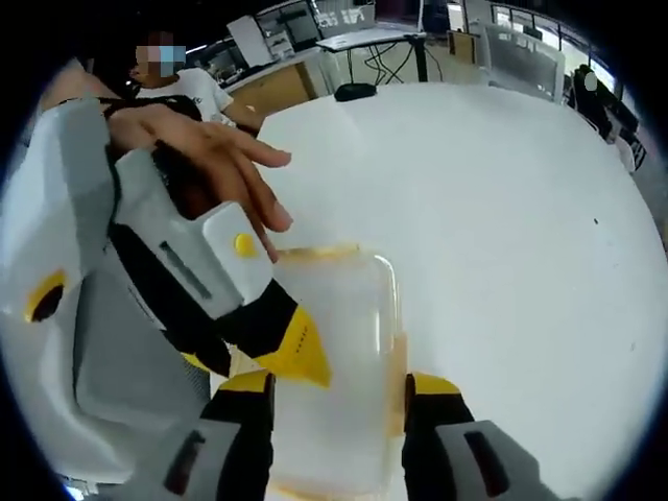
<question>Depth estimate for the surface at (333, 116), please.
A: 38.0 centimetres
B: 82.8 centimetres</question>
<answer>A: 38.0 centimetres</answer>
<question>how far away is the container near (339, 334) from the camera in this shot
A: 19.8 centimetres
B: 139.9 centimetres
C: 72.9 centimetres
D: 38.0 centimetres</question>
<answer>A: 19.8 centimetres</answer>
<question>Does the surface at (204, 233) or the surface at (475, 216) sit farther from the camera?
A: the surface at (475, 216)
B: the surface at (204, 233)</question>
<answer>A: the surface at (475, 216)</answer>
